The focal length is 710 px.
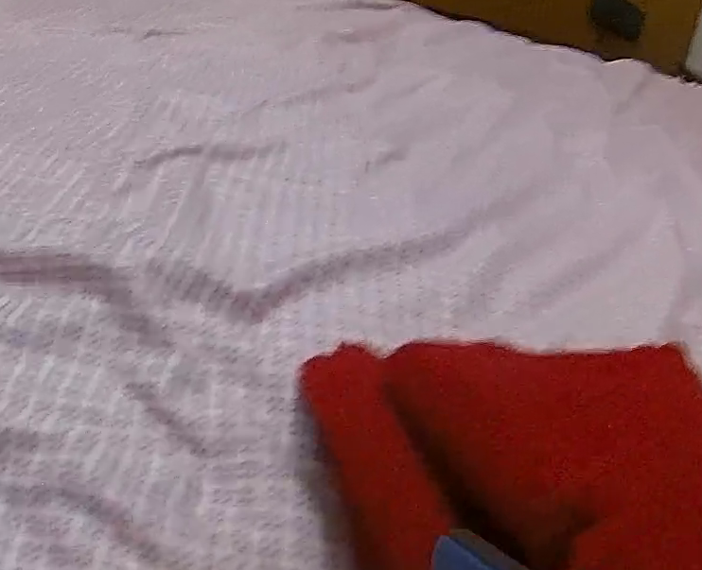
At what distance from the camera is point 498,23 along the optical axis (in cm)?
272.0

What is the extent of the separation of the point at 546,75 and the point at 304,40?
0.456 metres

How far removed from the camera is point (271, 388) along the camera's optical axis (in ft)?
1.209

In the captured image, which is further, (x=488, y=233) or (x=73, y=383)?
(x=488, y=233)

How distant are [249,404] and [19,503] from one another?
5.02 inches

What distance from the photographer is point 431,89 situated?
2.993ft

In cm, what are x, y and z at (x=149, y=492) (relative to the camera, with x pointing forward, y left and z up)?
(29.2, 8.7, -9.0)

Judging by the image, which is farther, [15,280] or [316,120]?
[316,120]

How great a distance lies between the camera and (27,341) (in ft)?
1.129

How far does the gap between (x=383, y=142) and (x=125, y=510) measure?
1.672 feet

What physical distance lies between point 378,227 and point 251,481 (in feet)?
0.898

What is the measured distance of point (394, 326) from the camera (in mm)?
443

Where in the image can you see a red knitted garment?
(577,460)

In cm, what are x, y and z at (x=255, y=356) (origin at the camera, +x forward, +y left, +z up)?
(38.5, 5.2, -3.9)

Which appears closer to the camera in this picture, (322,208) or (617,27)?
(322,208)

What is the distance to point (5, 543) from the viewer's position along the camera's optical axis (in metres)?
0.253

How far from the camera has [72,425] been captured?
314 millimetres

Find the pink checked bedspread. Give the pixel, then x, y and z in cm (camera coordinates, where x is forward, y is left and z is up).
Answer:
[19,205], at (44.5, 22.2, 5.9)

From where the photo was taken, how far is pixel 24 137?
543mm
